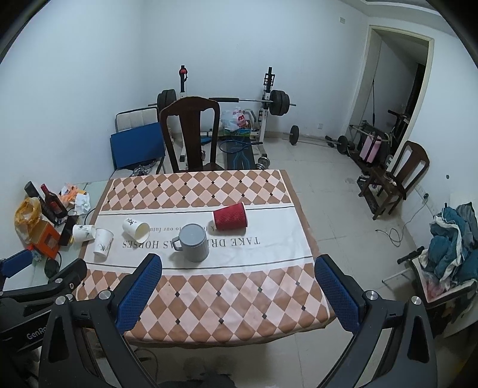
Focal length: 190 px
Would the white paper cup at pixel (136, 229) need to be nudged right or left to be horizontally centred in the image?
Answer: Right.
which direction does the red ribbed paper cup at pixel (231, 217) need to be dragged to reach the white paper cup at pixel (136, 229), right or left?
Answer: Left.
I'm curious, is the red ribbed paper cup at pixel (231, 217) wider than 20 centimetres?
Answer: Nope.
